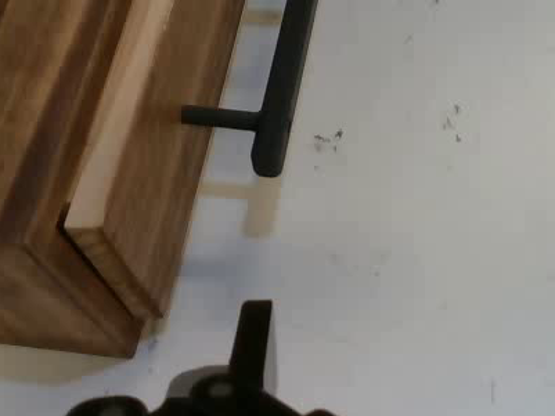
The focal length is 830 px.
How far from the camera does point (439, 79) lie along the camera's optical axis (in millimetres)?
497

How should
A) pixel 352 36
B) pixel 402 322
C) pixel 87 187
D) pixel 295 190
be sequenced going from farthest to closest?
pixel 352 36 → pixel 295 190 → pixel 402 322 → pixel 87 187

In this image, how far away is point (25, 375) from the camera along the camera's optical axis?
1.459ft

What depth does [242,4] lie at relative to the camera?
21.06 inches

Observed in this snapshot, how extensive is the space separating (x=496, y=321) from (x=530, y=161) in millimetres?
98

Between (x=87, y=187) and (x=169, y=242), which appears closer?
(x=87, y=187)

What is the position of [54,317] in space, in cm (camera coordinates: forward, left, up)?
(39.6, 10.3, -5.1)

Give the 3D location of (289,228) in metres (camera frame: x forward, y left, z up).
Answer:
(0.464, -0.007, -0.012)

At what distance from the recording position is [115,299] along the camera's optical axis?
40.5 centimetres

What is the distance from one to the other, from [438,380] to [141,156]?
17.9 centimetres

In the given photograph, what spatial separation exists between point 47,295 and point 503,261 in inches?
8.93

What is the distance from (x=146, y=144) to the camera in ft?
1.268

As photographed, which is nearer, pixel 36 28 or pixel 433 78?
pixel 36 28

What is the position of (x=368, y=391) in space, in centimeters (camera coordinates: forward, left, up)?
(41.3, -4.5, -9.0)

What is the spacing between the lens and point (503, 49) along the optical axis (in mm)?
501

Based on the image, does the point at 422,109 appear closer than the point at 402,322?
No

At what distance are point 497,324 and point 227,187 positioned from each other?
0.168 m

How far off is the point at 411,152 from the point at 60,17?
0.207 meters

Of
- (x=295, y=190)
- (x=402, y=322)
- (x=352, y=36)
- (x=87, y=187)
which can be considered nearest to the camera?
(x=87, y=187)

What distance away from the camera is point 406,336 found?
42.4 cm

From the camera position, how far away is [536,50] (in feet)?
1.630

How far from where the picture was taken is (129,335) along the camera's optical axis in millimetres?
428

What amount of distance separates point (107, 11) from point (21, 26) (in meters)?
0.038
